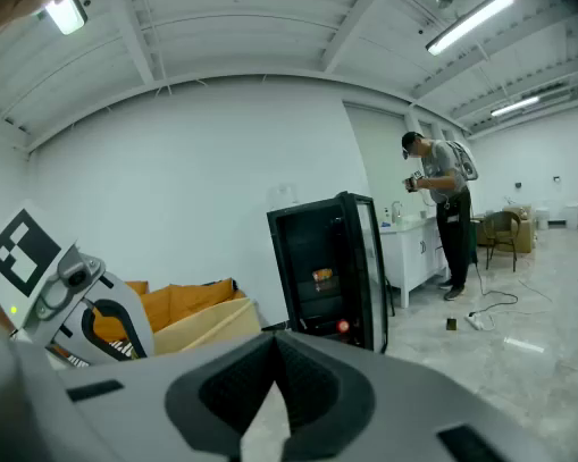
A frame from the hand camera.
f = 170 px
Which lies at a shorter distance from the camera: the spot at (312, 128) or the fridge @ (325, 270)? the fridge @ (325, 270)
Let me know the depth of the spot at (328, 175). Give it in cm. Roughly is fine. 178 cm
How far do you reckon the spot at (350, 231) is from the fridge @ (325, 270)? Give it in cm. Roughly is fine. 37 cm
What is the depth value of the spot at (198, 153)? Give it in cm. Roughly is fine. 140 cm
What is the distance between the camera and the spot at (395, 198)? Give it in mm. 2293 mm
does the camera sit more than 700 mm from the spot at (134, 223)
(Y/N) Y
